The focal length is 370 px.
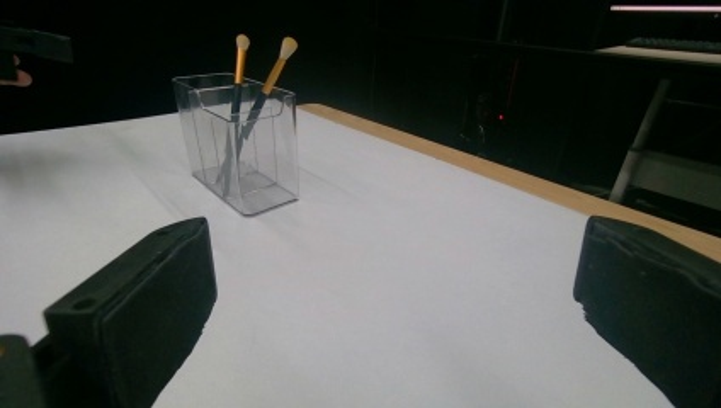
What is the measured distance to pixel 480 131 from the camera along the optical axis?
1855 millimetres

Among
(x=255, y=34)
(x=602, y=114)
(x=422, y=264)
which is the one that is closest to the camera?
(x=422, y=264)

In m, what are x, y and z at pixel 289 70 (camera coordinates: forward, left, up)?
(1.426, 0.270, 0.515)

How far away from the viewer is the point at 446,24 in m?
1.490

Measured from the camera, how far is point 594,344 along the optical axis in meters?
0.219

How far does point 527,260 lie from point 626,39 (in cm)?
155.7

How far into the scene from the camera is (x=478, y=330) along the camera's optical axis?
22.5 cm

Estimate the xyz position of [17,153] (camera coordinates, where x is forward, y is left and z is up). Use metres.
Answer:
(0.424, 0.395, 0.058)

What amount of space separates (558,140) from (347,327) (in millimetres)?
1634

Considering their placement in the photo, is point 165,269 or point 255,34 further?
point 255,34

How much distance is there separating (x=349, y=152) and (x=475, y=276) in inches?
10.22

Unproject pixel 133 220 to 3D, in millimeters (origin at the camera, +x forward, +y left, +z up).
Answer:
(316, 195, -14)

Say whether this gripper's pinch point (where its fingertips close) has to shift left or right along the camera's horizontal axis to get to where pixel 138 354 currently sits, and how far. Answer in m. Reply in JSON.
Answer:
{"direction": "left", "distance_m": 0.045}

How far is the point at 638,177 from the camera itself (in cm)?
146.4

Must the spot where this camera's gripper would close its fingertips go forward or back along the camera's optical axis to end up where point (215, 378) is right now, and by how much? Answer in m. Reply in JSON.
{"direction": "forward", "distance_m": 0.076}

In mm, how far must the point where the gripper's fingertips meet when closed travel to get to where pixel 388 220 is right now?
224

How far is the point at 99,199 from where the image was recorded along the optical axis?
344 mm

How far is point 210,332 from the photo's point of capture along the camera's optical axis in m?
0.214

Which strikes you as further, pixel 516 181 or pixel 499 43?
pixel 499 43

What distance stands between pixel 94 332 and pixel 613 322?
0.306 feet

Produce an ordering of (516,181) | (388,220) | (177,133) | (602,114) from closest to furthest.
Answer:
(388,220) → (516,181) → (177,133) → (602,114)

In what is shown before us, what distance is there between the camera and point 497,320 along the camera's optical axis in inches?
9.17

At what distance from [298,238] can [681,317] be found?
262 mm

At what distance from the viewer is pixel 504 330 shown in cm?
22.6

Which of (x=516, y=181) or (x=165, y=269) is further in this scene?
(x=516, y=181)

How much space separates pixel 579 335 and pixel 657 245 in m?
0.187

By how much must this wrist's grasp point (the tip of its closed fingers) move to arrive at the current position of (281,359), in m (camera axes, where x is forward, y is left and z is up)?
(0.088, 0.051, -0.078)
